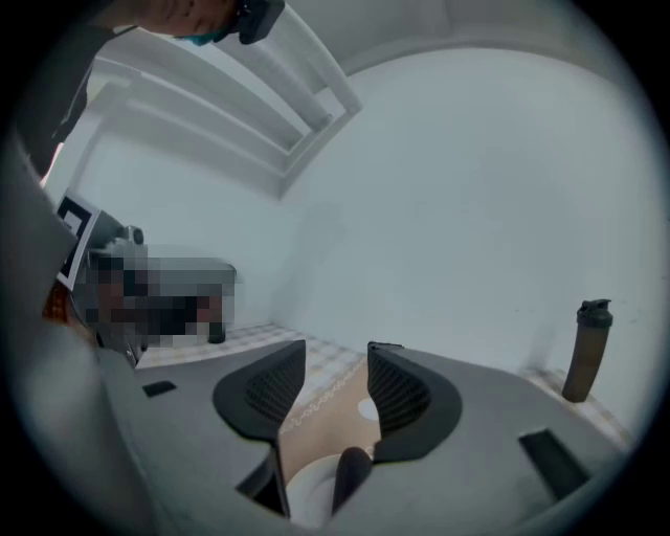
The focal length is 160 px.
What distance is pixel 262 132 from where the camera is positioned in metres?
0.748

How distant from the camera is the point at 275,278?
83.6cm

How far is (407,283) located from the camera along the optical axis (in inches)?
19.52

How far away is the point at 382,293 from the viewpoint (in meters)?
0.537

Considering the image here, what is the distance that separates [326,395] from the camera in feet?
0.948

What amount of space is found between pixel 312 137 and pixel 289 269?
31.89 inches

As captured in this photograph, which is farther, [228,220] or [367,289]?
[228,220]

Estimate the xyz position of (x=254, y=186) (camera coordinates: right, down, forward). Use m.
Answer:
(-0.440, -0.433, 0.752)

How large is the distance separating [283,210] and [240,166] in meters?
0.335

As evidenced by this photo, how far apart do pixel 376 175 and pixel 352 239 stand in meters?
0.283

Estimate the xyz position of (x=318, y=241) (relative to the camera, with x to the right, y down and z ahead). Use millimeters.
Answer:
(-77, -113, 701)

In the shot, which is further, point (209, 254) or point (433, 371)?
point (209, 254)

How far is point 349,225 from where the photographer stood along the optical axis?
0.629 metres

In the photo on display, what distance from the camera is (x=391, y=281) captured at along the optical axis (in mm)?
525

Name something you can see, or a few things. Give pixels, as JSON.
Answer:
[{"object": "plate", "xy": [303, 493]}, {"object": "dark eggplant", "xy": [351, 475]}]

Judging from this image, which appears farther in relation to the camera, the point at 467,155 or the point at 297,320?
the point at 297,320

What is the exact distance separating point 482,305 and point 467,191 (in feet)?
1.211

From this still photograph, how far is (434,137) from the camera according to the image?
18.08 inches
